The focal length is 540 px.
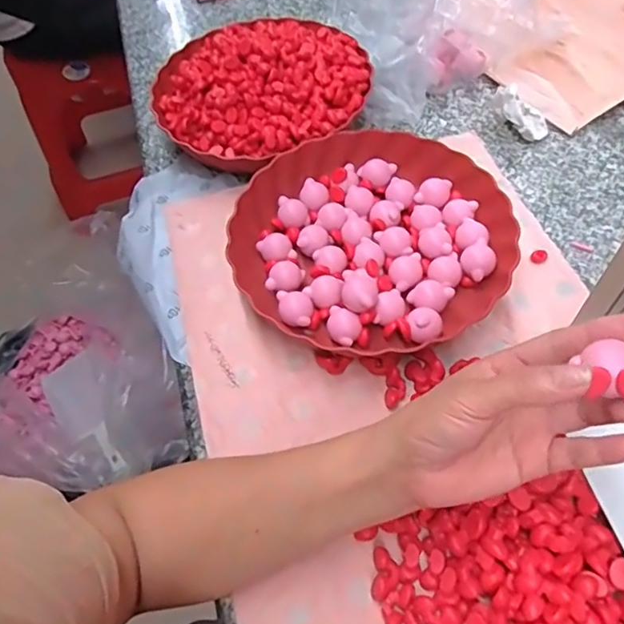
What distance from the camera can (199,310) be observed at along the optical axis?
483 mm

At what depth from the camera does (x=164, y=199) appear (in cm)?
56.0

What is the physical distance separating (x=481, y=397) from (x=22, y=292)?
1.205 m

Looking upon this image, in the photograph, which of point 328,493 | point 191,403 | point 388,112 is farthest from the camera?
point 388,112

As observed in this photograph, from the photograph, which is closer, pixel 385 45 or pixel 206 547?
pixel 206 547

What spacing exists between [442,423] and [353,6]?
54.6 centimetres

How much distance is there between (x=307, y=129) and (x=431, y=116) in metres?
0.158

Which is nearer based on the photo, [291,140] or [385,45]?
[291,140]

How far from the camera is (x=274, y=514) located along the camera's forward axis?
32.6cm

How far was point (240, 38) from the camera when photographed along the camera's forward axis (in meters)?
0.574

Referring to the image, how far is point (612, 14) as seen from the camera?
2.133ft

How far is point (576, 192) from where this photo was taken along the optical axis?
529 millimetres

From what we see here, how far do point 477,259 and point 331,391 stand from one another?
167 millimetres

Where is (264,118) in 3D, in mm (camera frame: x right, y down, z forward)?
(-48, -196, 538)

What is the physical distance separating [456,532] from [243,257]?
0.912ft

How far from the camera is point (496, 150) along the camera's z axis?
566mm

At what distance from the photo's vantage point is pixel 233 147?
0.534m

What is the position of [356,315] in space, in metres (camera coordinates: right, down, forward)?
(0.037, 0.002, 0.441)

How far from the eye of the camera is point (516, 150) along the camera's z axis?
1.848ft

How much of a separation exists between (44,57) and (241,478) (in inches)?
44.47

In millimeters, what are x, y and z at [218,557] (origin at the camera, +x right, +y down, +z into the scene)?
(-57, 149, 329)

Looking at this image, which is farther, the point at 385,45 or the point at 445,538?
the point at 385,45

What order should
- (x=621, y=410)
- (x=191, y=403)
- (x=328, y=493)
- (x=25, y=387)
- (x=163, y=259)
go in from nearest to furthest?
(x=621, y=410) → (x=328, y=493) → (x=191, y=403) → (x=163, y=259) → (x=25, y=387)
